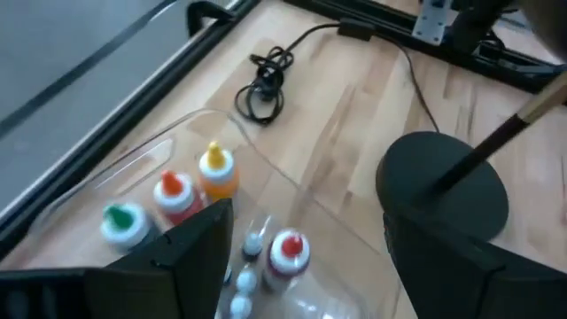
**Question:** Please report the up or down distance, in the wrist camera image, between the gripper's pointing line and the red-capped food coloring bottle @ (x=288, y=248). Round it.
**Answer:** down by 7 cm

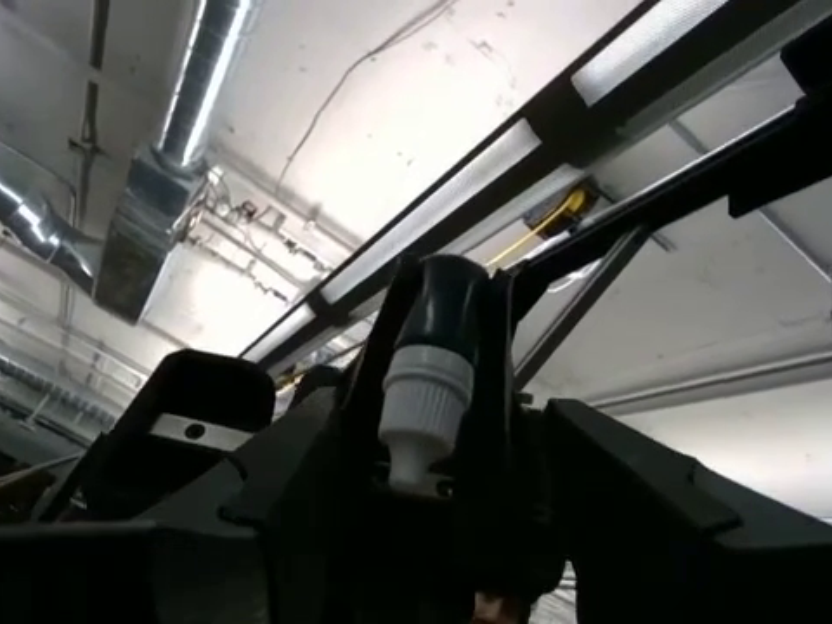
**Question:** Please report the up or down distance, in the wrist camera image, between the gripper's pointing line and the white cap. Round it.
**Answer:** up by 1 cm

